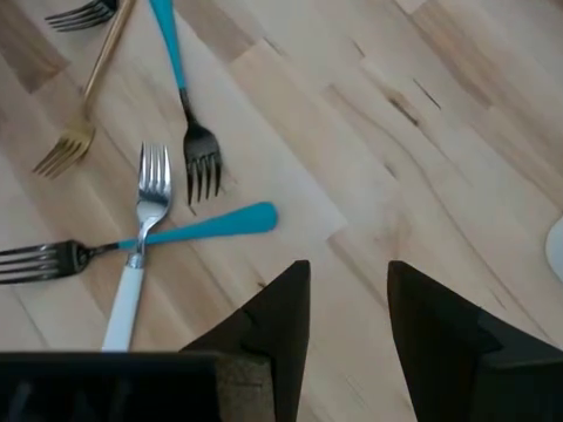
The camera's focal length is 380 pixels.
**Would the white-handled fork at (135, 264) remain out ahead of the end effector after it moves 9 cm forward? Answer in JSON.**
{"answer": true}

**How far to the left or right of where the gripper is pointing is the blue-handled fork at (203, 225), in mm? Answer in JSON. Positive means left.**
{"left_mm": 89}

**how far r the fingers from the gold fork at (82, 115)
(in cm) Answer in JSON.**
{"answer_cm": 27.7}

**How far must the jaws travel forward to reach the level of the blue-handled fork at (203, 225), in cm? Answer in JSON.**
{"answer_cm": 15.1}

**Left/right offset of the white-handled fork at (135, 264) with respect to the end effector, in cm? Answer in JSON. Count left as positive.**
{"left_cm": 13.4}

